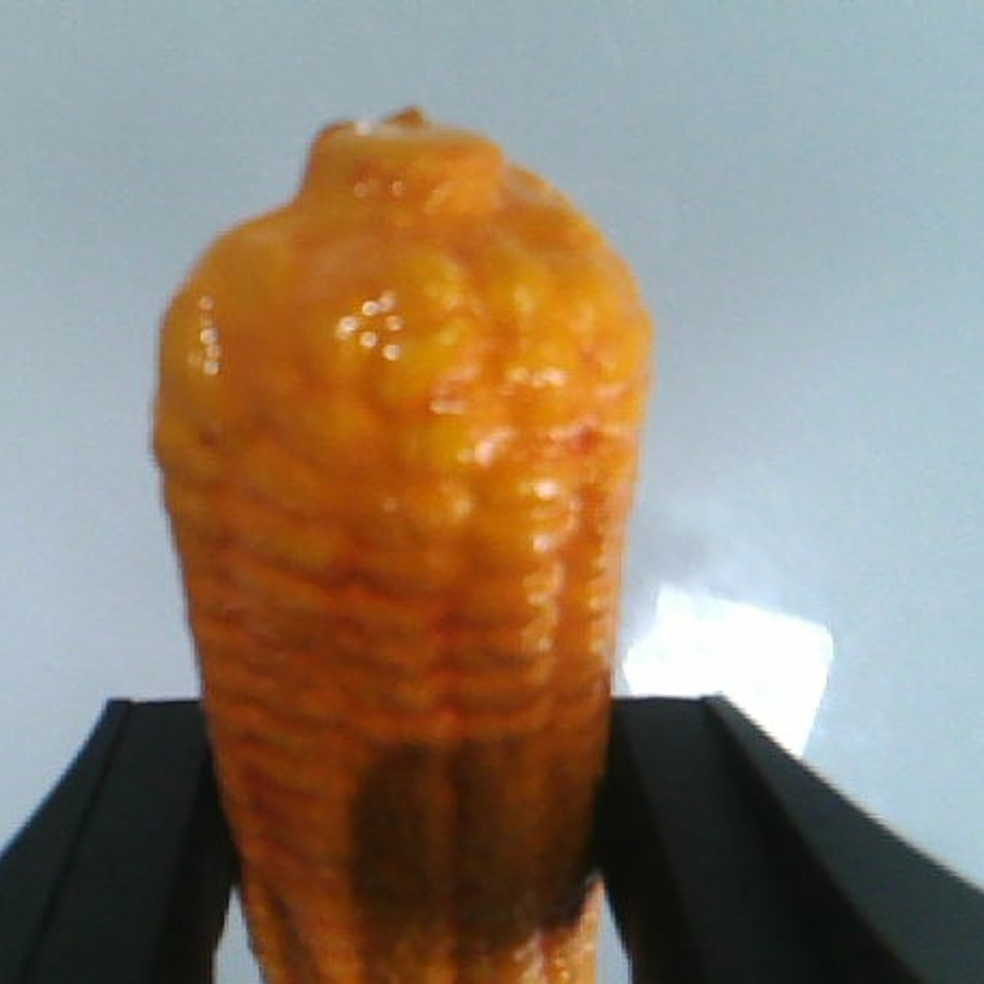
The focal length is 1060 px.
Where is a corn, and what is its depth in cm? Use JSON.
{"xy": [408, 354], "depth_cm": 8.0}
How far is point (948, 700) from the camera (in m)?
0.195
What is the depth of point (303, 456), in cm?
8.3
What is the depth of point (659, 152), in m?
0.178
